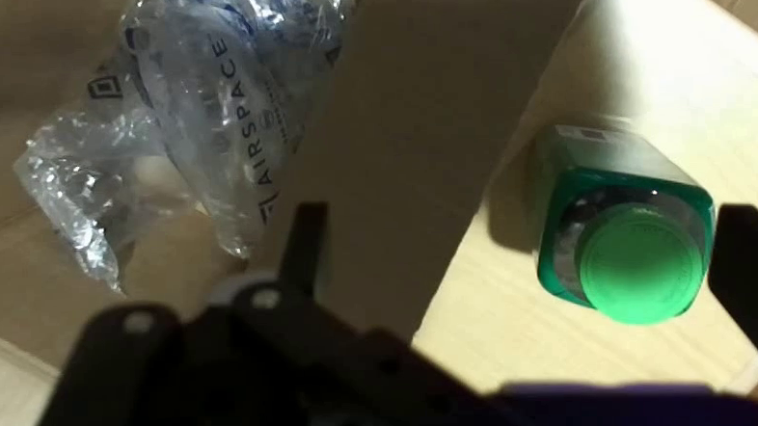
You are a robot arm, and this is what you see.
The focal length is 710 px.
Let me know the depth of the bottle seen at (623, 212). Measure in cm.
34.2 cm.
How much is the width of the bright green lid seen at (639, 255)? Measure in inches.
About 2.4 in.
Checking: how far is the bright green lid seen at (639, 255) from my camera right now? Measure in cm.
Its depth is about 33.9 cm.
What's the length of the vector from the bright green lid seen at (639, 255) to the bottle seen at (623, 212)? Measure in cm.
It comes to 2.2 cm.
